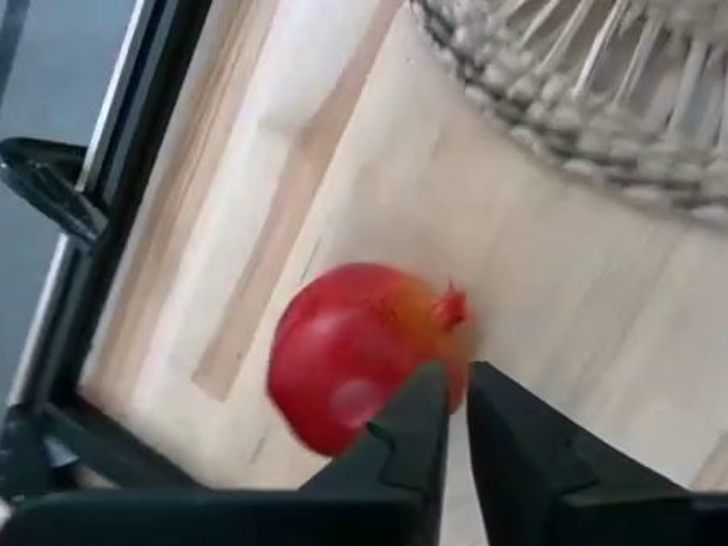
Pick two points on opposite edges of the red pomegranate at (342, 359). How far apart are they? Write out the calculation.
Real span ≈ 9.3 cm
Endpoints: (266, 390), (469, 308)
Apparent span = √((469 − 266)² + (390 − 308)²) = 219 px
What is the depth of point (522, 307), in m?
0.234
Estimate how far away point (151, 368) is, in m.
0.296
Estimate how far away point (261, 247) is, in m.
0.267
